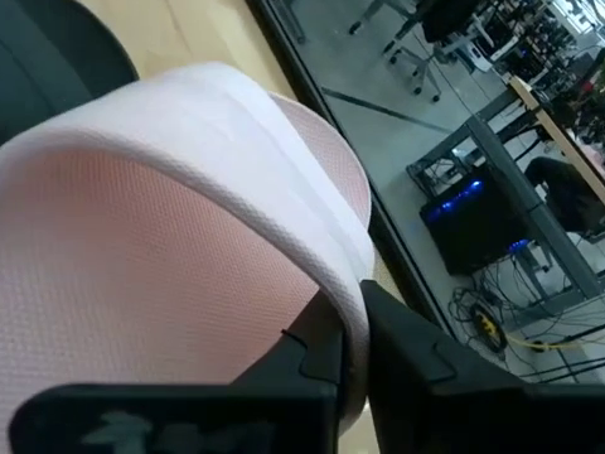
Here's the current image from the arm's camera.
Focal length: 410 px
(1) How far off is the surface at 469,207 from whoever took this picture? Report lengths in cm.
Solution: 225.2 cm
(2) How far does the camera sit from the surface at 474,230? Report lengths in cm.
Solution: 222.3 cm
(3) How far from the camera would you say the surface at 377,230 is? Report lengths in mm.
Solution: 364 mm
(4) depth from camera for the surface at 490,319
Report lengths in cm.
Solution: 225.3 cm
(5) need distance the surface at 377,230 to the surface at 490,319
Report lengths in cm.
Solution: 219.4 cm
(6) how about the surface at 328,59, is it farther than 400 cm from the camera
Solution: No
